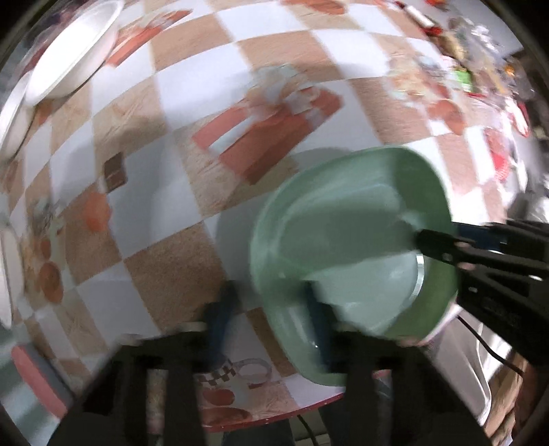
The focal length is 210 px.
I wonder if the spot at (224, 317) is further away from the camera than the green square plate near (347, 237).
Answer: no
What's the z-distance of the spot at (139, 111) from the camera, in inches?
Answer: roughly 4.4 in
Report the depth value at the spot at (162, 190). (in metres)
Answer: roughly 0.120 m
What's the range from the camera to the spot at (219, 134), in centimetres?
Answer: roughly 11.9 cm
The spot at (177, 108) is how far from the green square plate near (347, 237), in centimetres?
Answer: roughly 13.9 cm
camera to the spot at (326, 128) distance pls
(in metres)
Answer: roughly 0.123 m
